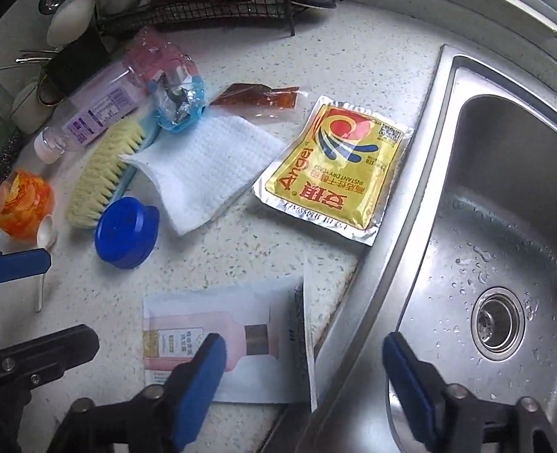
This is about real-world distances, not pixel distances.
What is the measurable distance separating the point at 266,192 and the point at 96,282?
13.9 centimetres

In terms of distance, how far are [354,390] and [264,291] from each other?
0.233 ft

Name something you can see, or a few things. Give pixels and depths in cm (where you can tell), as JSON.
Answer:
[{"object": "sink", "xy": [525, 229], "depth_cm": 28.3}, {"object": "speckled bench", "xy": [258, 251], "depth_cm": 15.2}, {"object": "pink-printed sachet", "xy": [232, 345]}]

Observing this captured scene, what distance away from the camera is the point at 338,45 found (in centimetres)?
22.4

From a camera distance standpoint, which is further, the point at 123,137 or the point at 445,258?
the point at 445,258

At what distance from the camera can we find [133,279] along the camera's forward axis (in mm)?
159

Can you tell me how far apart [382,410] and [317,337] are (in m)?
0.06

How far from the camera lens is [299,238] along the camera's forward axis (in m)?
0.15

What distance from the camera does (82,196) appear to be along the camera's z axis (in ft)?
0.55

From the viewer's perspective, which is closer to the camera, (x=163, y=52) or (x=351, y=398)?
(x=351, y=398)

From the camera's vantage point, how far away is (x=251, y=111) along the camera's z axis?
0.19m

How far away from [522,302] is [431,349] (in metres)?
0.18

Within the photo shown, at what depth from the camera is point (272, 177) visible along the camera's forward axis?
16.1 cm

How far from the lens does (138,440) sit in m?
0.05

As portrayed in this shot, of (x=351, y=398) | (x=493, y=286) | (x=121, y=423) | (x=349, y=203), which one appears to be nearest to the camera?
(x=121, y=423)

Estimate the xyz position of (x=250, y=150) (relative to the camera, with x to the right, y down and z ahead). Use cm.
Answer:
(-1.9, -5.2, 18.0)

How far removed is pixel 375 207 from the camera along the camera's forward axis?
0.15m

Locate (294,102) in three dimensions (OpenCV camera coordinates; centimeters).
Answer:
(1.0, -9.6, 19.4)
